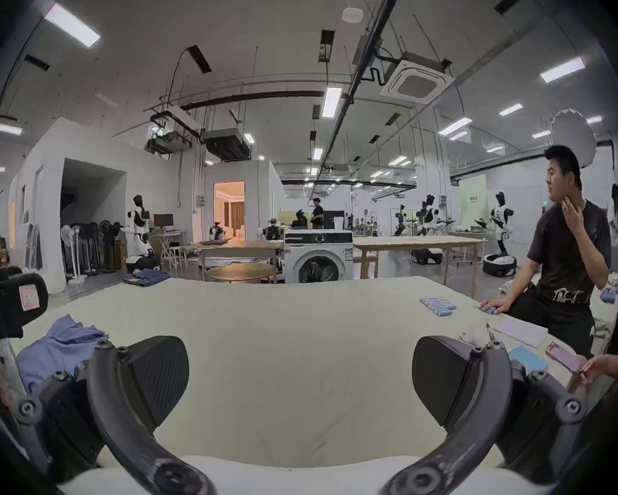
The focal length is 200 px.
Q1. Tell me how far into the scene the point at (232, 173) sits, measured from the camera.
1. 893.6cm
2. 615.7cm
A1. 2

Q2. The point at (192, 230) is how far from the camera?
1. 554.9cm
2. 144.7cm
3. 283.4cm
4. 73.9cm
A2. 1

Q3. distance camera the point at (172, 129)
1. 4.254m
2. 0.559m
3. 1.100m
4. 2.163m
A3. 1

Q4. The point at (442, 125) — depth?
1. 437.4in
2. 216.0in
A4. 2

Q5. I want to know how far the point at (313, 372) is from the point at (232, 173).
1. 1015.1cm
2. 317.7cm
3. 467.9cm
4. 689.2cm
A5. 4

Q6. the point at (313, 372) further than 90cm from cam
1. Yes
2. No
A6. 2

